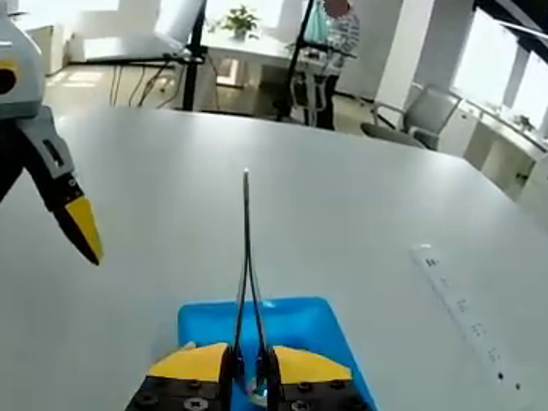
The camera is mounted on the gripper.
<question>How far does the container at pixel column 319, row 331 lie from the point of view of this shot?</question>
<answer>approximately 25.2 centimetres</answer>
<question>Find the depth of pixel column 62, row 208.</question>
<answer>approximately 18.8 centimetres</answer>
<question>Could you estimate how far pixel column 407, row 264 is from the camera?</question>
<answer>approximately 41.0 centimetres</answer>
